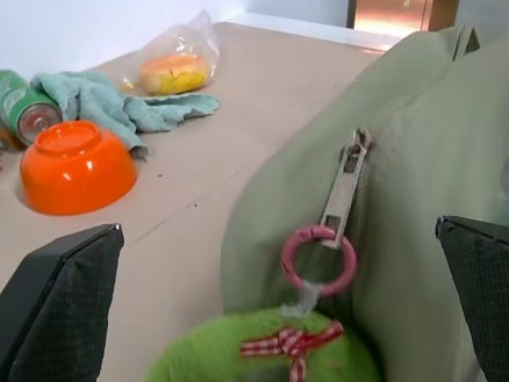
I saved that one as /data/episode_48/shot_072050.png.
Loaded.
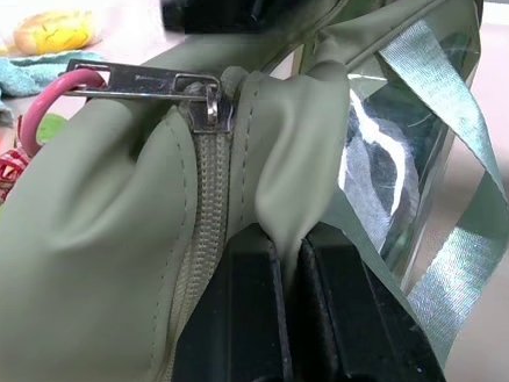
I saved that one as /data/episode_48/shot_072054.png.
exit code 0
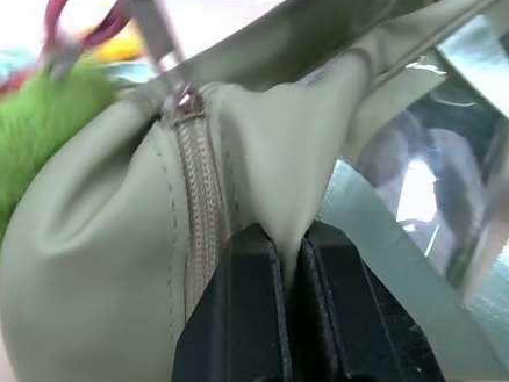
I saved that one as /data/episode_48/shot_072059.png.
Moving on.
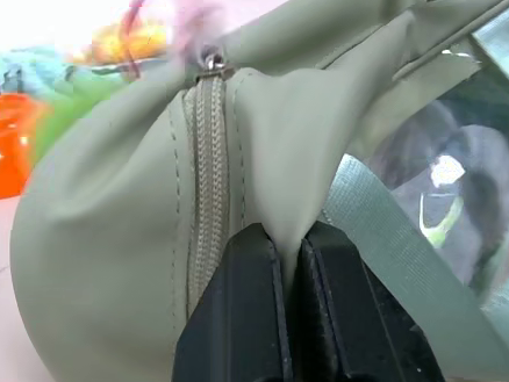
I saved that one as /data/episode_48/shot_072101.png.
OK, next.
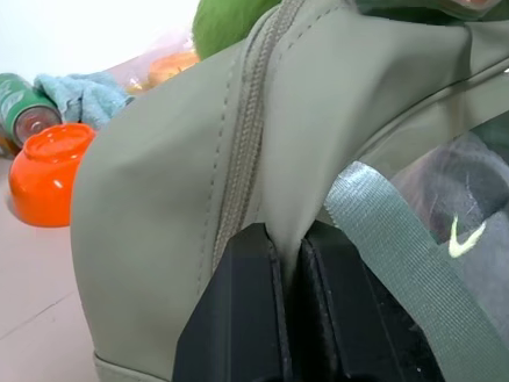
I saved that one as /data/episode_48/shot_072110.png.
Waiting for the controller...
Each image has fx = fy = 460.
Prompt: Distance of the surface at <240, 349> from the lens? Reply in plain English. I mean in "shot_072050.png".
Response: The surface at <240, 349> sits about 13.0 cm away.

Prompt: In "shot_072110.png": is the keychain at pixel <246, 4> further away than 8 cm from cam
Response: Yes.

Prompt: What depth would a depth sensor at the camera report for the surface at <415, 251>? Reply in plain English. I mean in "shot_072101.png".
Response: About 11.2 cm from the camera.

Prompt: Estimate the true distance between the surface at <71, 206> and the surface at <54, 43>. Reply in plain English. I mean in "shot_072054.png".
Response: 50.4 cm

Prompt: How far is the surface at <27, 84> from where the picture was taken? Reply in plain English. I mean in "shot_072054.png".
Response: About 45.1 cm.

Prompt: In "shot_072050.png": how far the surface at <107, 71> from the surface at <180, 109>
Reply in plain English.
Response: Just about 22.8 cm.

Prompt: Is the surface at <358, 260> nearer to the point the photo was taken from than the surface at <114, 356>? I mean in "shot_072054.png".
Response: Yes.

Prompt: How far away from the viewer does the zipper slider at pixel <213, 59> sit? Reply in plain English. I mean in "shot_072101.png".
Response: Somewhere near 11.6 cm.

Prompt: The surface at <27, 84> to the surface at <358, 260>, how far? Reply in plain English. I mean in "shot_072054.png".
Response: I'd say 46.4 cm.

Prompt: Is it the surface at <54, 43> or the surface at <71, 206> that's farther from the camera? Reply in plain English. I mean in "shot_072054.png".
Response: Looks like the surface at <54, 43>.

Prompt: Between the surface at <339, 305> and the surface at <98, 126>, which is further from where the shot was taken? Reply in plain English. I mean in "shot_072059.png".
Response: My answer is the surface at <98, 126>.

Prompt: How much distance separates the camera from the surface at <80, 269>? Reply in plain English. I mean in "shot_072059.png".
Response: It's 9.6 cm away.

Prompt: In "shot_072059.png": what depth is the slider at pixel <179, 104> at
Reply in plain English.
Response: 10.4 cm from the camera.

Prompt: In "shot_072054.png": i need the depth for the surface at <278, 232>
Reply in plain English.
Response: The depth is 8.5 cm.

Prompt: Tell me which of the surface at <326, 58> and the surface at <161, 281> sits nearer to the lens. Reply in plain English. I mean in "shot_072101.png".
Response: It's the surface at <161, 281>.

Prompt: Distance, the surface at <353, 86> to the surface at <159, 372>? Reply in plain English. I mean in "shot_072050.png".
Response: The distance is about 14.0 cm.

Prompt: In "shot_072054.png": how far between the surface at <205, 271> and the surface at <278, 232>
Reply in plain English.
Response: Roughly 1.8 cm.

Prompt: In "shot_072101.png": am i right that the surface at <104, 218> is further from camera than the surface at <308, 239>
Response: Yes.

